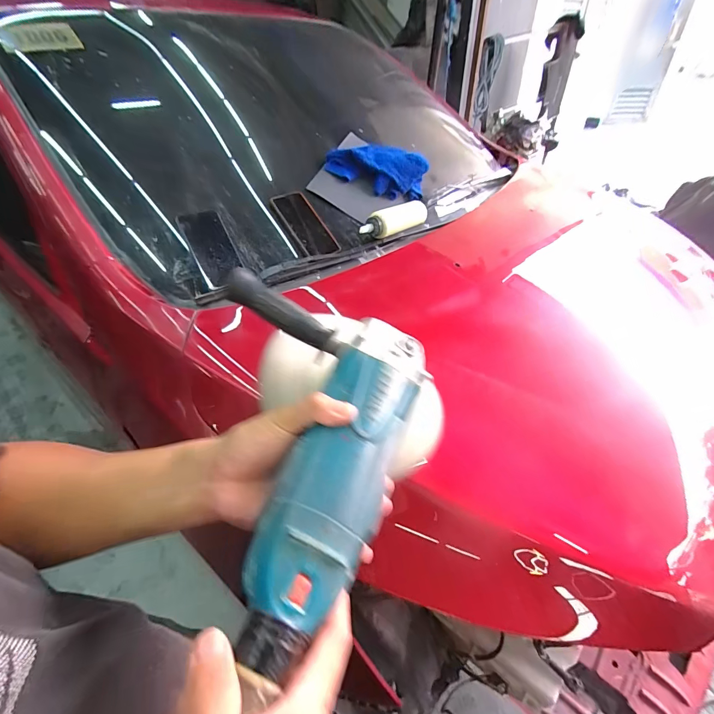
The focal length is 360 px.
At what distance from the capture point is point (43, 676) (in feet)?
0.685

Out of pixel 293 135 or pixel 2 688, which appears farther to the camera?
pixel 293 135

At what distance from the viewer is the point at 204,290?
64.1 centimetres

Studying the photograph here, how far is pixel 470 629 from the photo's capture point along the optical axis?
622 millimetres

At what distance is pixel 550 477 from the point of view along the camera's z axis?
0.488 m

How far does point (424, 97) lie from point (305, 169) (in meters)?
1.653

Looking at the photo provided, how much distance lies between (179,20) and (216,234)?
86.0 centimetres

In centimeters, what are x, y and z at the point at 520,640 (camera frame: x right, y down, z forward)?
(27.5, 47.7, 60.7)

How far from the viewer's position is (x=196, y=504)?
28.1 cm

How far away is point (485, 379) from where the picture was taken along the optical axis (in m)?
0.550

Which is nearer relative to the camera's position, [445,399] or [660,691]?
[445,399]

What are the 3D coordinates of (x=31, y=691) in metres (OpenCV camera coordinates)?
(-0.182, 0.187, 0.201)

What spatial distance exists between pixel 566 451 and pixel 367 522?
37.2cm

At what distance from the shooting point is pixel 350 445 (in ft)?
0.897

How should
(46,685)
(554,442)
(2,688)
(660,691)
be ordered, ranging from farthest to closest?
(660,691), (554,442), (46,685), (2,688)

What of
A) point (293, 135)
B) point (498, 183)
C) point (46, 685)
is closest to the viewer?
point (46, 685)

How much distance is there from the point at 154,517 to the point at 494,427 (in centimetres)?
42.8

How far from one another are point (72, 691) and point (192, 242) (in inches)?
24.21

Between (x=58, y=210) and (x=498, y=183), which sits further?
(x=498, y=183)

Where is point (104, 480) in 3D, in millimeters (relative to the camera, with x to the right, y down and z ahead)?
(-200, 98, 286)

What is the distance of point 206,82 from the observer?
1533 millimetres

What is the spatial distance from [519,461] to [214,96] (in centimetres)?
187.9

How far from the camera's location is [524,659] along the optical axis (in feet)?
1.943
